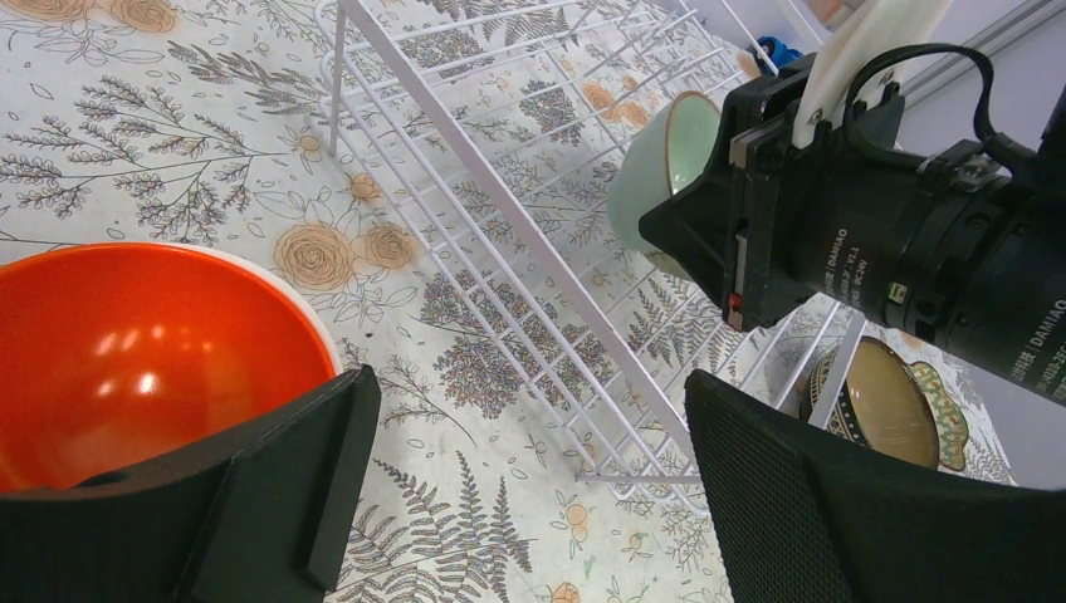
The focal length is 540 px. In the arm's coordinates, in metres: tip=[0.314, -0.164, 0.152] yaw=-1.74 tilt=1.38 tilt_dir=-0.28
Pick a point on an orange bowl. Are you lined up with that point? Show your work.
Orange bowl: at (167, 342)
Spot straight below the gripper: (381, 463)
Error right in the picture ~ -0.097 m
Error up in the picture ~ 0.031 m
Picture right, in the arm's axes = (cos(yaw), sin(yaw)) = (cos(-1.74), sin(-1.74)) = (-0.168, -0.986)
Picture up, in the arm's axes = (-sin(yaw), cos(yaw)) = (0.986, -0.168)
Move = error right * picture right + error up * picture up = -0.097 * (-0.168, -0.986) + 0.031 * (0.986, -0.168) = (0.047, 0.090) m
Goal = tip + move = (0.314, -0.164) + (0.047, 0.090) = (0.361, -0.074) m
Distance to move = sqrt(0.047**2 + 0.090**2) = 0.102 m
Lined up (within 0.02 m)? 0.102 >= 0.02, so no
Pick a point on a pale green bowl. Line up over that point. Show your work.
Pale green bowl: at (668, 156)
Spot straight below the gripper: (381, 463)
Error right in the picture ~ 0.099 m
Error up in the picture ~ 0.150 m
Picture right, in the arm's axes = (cos(yaw), sin(yaw)) = (cos(-1.74), sin(-1.74)) = (-0.168, -0.986)
Picture up, in the arm's axes = (-sin(yaw), cos(yaw)) = (0.986, -0.168)
Move = error right * picture right + error up * picture up = 0.099 * (-0.168, -0.986) + 0.150 * (0.986, -0.168) = (0.131, -0.123) m
Goal = tip + move = (0.314, -0.164) + (0.131, -0.123) = (0.445, -0.287) m
Distance to move = sqrt(0.131**2 + (-0.123)**2) = 0.180 m
Lined up already (within 0.02 m)? 0.180 >= 0.02, so no
